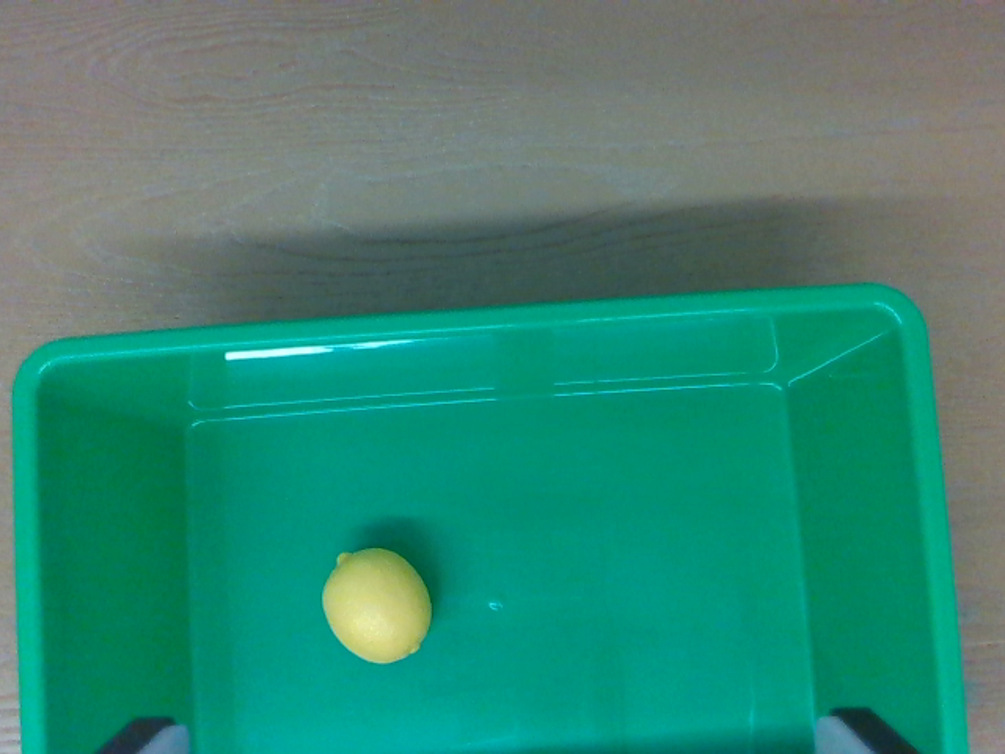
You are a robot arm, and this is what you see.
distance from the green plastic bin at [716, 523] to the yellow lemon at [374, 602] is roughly 19 cm
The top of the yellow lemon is 6 cm above the table.
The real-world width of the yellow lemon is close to 6 cm.
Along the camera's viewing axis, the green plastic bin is 54 cm out.
